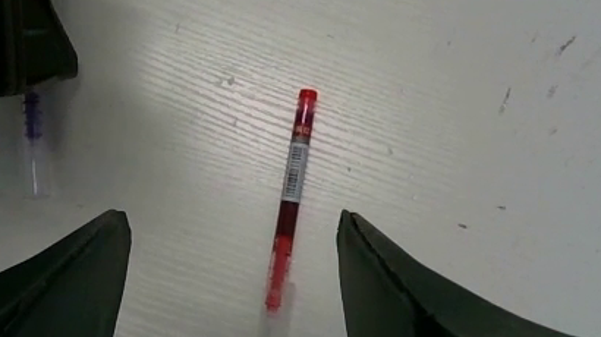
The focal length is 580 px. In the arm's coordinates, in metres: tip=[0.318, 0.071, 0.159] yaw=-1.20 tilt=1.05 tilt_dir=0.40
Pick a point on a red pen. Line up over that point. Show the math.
Red pen: pixel (277, 304)
Spot straight below the gripper: (258, 241)
Offset right in the image ≈ 0.011 m
Offset up in the image ≈ -0.031 m
Image right, in the arm's axes = (cos(yaw), sin(yaw)) = (cos(-1.20), sin(-1.20)) = (0.362, -0.932)
Image up, in the arm's axes = (-sin(yaw), cos(yaw)) = (0.932, 0.362)
Move = offset right × image right + offset up × image up = 0.011 × (0.362, -0.932) + (-0.031) × (0.932, 0.362) = (-0.025, -0.021) m
Target = tip + move = (0.318, 0.071) + (-0.025, -0.021) = (0.293, 0.050) m
Length of the move = √((-0.025)² + (-0.021)²) = 0.033 m
Already lined up (within 0.02 m)? 0.033 ≥ 0.02, so no
